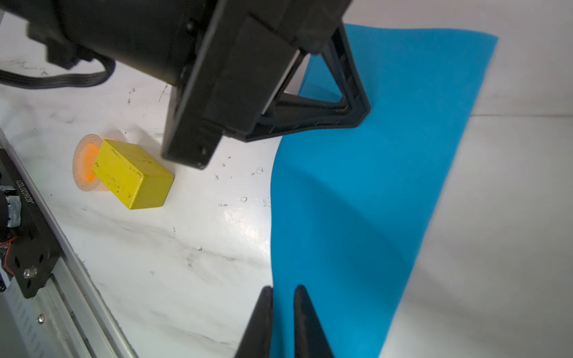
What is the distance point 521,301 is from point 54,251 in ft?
1.28

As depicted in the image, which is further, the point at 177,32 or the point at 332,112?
the point at 332,112

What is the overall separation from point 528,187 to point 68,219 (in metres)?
0.39

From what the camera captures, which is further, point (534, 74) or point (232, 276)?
point (232, 276)

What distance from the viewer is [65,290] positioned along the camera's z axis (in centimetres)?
24.5

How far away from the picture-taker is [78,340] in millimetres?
233

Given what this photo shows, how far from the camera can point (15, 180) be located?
11.08 inches

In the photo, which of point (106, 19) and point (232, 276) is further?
point (232, 276)

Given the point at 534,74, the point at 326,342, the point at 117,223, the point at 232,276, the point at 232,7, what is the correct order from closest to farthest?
1. the point at 232,7
2. the point at 326,342
3. the point at 534,74
4. the point at 232,276
5. the point at 117,223

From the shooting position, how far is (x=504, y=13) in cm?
12.0

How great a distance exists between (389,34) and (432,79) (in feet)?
0.12

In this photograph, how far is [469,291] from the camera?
123 millimetres

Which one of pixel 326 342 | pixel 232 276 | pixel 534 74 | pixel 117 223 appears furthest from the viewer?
pixel 117 223

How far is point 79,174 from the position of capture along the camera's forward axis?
214 millimetres

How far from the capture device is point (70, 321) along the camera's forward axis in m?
0.24

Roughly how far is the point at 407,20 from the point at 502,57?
53mm

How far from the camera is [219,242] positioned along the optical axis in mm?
178

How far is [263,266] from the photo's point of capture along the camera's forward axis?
0.539ft

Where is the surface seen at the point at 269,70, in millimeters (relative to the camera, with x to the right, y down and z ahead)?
(-5, -26, 57)

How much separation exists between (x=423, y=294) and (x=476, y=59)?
124mm

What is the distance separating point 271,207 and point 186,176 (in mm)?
82

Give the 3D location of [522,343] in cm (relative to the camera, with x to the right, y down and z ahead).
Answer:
(11.3, 7.4, 11.6)

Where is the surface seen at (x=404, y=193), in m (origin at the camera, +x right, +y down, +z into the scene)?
(0.068, 0.008, 0.134)
